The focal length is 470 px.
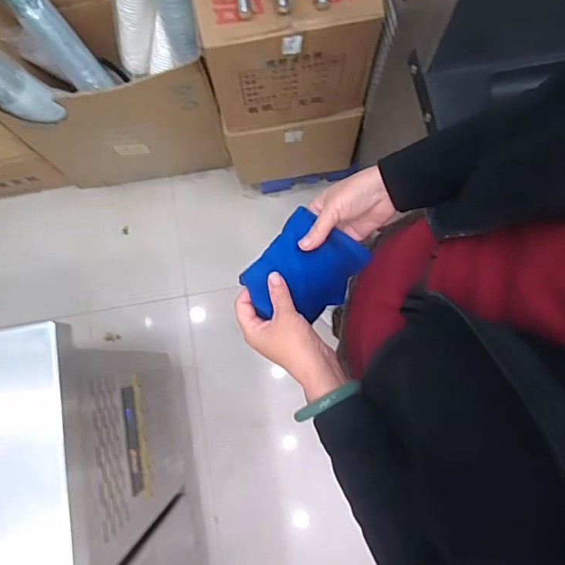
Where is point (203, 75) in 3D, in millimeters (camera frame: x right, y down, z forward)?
(-158, -415, 935)

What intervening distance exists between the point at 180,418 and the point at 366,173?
957 mm

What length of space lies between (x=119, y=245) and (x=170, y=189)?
21.4 centimetres

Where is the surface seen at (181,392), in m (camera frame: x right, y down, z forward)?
(-0.265, 0.286, 1.251)

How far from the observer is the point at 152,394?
104.6 centimetres

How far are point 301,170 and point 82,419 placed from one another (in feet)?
2.655

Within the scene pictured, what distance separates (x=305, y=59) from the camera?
80.4 centimetres

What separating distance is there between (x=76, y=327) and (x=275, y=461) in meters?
0.645

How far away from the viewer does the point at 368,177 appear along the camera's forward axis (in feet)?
1.542

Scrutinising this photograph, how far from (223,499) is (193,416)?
21.8 cm

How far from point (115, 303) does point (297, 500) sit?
2.326 ft

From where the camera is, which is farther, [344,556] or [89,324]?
[89,324]

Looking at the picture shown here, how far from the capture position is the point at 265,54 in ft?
2.529

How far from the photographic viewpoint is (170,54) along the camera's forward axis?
1.096 m

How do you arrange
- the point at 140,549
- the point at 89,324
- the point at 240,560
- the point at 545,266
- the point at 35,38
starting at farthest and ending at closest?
the point at 89,324, the point at 240,560, the point at 35,38, the point at 140,549, the point at 545,266

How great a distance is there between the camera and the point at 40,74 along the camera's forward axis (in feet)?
3.815

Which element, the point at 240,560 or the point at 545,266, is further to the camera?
the point at 240,560

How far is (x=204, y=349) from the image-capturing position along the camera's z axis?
4.264 feet

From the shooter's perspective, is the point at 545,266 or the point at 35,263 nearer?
the point at 545,266

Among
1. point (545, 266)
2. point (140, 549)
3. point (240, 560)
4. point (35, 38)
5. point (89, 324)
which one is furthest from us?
point (89, 324)

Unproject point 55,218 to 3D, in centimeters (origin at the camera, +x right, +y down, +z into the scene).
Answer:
(-64.1, -18.0, 133.0)

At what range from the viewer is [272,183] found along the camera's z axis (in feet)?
4.305

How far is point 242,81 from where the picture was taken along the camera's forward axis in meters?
0.840
